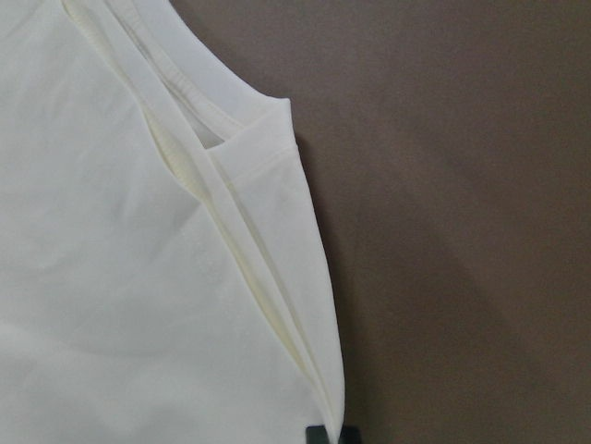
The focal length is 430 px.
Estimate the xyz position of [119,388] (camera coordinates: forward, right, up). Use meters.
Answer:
(0.220, -0.091, -0.087)

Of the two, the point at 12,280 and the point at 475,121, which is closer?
the point at 475,121

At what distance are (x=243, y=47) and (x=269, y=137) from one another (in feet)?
0.165

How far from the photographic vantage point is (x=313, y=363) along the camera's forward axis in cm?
17.9

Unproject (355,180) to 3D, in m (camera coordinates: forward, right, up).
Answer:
(0.201, 0.027, 0.019)

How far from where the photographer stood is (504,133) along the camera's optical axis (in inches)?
7.39

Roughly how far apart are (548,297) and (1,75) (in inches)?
12.18

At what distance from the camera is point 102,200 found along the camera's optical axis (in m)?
0.230

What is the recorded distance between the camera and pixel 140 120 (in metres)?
0.227

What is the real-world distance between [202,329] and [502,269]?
0.142 m

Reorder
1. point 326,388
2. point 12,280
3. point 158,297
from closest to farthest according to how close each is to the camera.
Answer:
point 326,388, point 158,297, point 12,280

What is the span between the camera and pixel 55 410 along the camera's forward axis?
227 mm

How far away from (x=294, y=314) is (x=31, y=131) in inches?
7.28

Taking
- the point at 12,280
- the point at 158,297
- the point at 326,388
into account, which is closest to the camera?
the point at 326,388

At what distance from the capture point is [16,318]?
23.7cm

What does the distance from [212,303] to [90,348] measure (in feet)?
0.248

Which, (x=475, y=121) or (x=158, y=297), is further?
(x=158, y=297)

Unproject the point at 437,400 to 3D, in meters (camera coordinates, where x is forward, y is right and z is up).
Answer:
(0.187, 0.062, -0.079)

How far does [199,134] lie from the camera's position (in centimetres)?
21.8

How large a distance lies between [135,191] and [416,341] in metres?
0.159

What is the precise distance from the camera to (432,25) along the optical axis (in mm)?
198

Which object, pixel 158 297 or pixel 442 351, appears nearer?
pixel 442 351

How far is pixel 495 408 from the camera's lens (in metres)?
0.181
